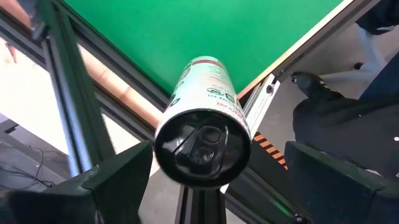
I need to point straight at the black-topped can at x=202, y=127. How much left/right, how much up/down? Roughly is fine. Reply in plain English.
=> In the plane at right angles to the fingers, the tool must move to align with the black-topped can at x=202, y=127 by 1 cm to the left and 1 cm up.
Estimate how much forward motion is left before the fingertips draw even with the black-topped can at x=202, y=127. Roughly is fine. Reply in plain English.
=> In the gripper's forward direction, the gap from the tips to the black-topped can at x=202, y=127 measures 1 cm.
